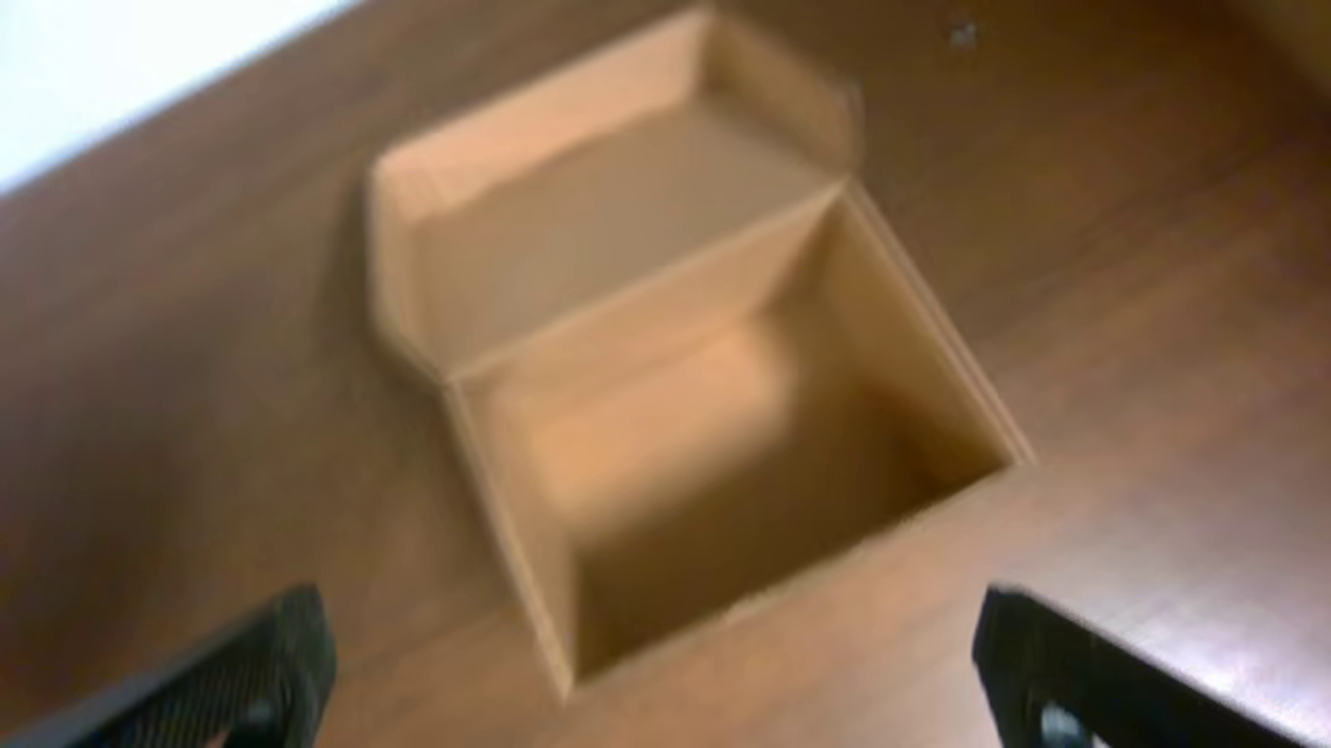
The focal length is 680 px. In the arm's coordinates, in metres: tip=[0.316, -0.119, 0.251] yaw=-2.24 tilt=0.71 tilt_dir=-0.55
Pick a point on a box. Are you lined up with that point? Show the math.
Box: at (658, 310)
Spot straight below the gripper: (709, 580)
Offset right in the picture ≈ -0.022 m
Offset up in the picture ≈ 0.124 m
Picture right, in the arm's axes = (cos(yaw), sin(yaw)) = (cos(-2.24), sin(-2.24)) = (-0.620, -0.784)
Picture up, in the arm's axes = (-sin(yaw), cos(yaw)) = (0.784, -0.620)
Move = offset right · picture right + offset up · picture up = -0.022 · (-0.620, -0.784) + 0.124 · (0.784, -0.620) = (0.111, -0.060) m
Goal = tip + move = (0.316, -0.119) + (0.111, -0.060) = (0.427, -0.179) m
Length of the move = √(0.111² + (-0.060)²) = 0.126 m
Lined up (within 0.02 m)? 0.126 ≥ 0.02, so no
